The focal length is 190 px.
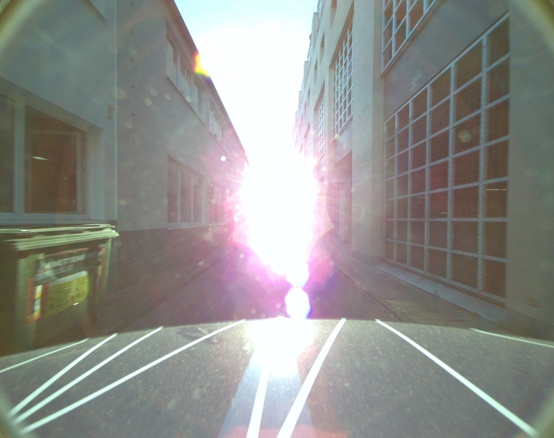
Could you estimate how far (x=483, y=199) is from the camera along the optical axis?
3102 millimetres

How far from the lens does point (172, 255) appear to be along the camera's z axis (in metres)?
5.64

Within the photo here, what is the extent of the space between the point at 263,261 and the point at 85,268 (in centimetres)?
581

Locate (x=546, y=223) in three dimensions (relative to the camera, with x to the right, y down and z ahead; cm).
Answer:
(295, 2, 213)

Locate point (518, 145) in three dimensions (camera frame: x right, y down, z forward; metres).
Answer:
(2.94, -0.92, 2.38)

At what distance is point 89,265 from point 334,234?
1374cm

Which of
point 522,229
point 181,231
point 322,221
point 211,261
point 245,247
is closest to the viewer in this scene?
point 522,229

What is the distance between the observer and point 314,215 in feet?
68.5

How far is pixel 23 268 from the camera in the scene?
161cm

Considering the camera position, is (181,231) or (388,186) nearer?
(388,186)

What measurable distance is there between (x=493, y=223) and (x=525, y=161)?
111 cm

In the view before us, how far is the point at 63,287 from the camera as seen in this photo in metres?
2.10

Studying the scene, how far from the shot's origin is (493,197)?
2993 mm

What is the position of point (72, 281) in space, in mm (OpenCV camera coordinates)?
(-2297, 676, 2180)

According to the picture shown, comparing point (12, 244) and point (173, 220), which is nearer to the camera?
point (12, 244)

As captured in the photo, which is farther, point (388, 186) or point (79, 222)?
point (388, 186)

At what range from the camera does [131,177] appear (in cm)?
406

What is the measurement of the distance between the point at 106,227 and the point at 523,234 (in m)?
6.17

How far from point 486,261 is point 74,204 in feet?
22.7

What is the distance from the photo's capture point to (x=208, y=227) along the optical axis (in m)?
8.40

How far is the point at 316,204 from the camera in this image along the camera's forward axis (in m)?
20.7

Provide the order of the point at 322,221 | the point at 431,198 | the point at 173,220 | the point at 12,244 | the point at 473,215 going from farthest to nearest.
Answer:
the point at 322,221
the point at 173,220
the point at 431,198
the point at 473,215
the point at 12,244

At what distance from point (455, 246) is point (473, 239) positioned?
1.21 ft
